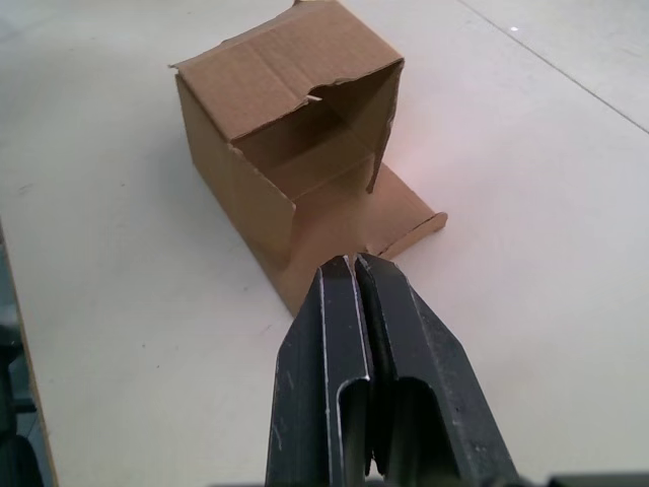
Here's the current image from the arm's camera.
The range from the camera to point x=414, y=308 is 69 mm.
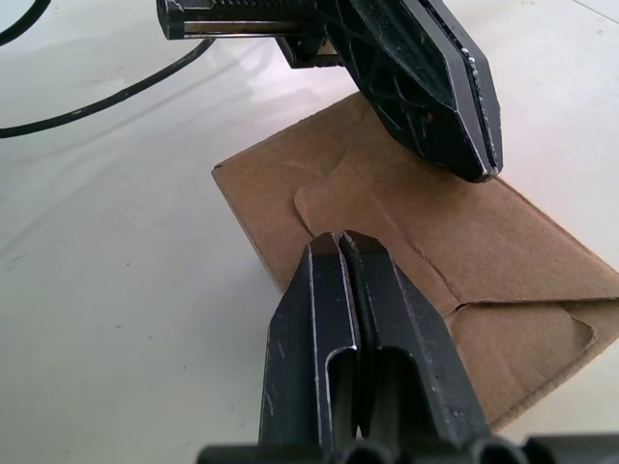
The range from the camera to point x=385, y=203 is 111 mm.
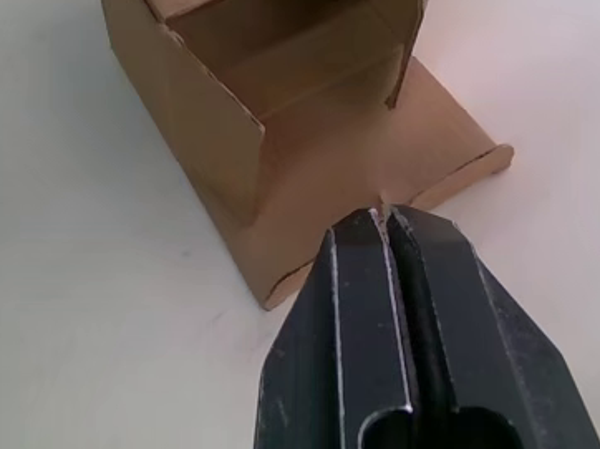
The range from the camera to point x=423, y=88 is 239 mm.
